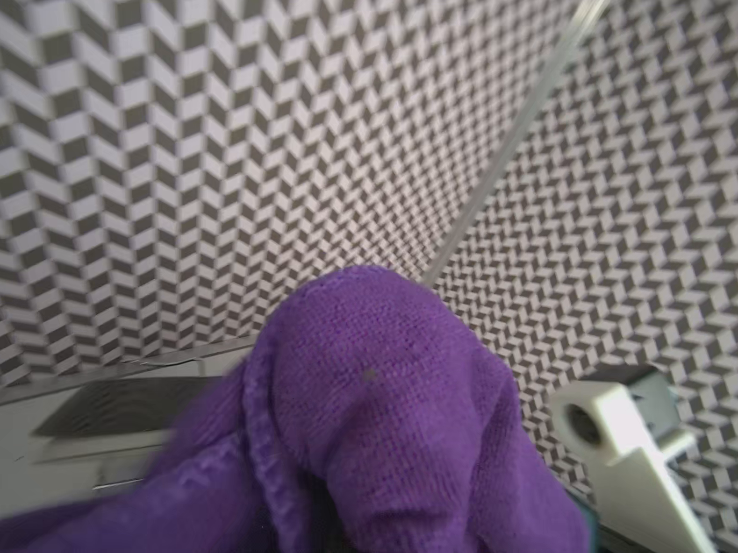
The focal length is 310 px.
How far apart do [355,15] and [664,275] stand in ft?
2.027

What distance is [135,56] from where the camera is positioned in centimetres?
27.5

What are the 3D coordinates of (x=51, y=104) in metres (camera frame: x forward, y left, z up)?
(0.265, 0.281, 0.142)

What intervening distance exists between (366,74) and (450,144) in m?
0.251

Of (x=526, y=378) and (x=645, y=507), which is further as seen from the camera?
(x=526, y=378)

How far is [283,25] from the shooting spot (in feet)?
1.067

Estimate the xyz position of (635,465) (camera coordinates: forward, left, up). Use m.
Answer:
(0.150, -0.123, -0.082)

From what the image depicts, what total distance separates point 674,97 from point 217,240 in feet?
2.429

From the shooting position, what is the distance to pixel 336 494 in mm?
70

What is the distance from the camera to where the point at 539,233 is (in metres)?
0.697

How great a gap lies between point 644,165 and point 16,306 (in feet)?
3.074

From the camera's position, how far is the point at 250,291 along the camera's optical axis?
0.554 metres

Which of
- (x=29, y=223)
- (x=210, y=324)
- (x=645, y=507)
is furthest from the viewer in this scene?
(x=210, y=324)

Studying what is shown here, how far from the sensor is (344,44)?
37.3 cm

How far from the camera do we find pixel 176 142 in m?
0.337

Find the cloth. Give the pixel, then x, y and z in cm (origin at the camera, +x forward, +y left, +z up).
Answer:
[377, 407], at (7.5, -0.2, -3.0)

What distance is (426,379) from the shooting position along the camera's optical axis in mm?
78

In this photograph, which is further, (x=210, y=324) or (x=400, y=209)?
(x=400, y=209)
